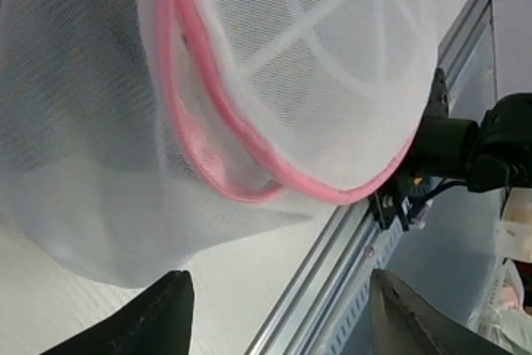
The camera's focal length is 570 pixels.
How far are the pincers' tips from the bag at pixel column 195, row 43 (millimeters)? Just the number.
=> 67
